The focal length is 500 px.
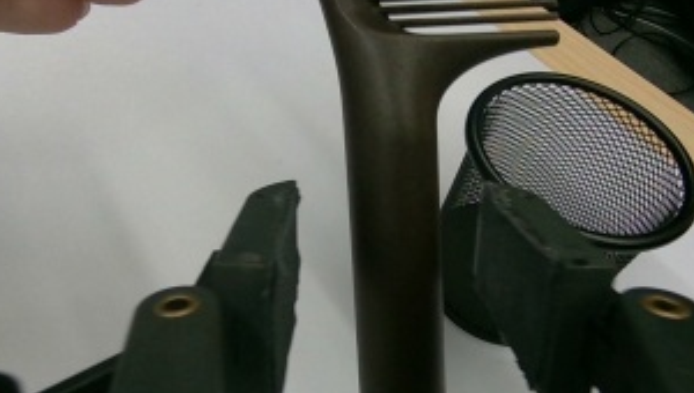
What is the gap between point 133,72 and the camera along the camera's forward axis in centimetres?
33.1

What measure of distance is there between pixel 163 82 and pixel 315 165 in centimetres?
12.1

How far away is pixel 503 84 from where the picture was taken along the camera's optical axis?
20.9 cm

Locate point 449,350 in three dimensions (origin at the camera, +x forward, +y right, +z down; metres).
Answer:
(0.240, 0.049, 0.073)

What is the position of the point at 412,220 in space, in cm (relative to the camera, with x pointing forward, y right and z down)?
(8.6, 1.1, 0.4)

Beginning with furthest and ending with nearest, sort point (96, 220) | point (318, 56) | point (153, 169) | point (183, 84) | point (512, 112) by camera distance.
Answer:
point (318, 56)
point (183, 84)
point (153, 169)
point (96, 220)
point (512, 112)

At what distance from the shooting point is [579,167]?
226mm

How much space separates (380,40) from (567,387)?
0.058 metres

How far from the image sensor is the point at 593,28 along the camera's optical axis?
1.631 meters

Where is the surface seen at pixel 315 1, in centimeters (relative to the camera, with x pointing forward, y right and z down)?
(41.6, -2.6, -16.3)

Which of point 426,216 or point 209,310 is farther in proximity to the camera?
point 426,216

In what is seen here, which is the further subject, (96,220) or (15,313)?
(96,220)

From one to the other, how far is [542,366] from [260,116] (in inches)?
10.70

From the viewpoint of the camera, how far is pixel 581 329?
0.070 metres

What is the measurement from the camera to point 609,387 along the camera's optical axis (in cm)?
6.6

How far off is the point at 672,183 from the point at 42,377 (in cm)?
26.7

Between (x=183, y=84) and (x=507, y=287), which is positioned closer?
(x=507, y=287)

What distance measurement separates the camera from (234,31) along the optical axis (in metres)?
0.371

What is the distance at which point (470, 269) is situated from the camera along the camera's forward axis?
227 millimetres

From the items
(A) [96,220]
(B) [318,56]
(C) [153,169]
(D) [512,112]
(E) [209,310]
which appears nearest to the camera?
(E) [209,310]

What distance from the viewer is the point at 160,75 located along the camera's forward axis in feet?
1.093

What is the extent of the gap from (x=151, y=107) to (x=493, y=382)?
251 mm

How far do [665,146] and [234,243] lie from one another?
19.0 cm
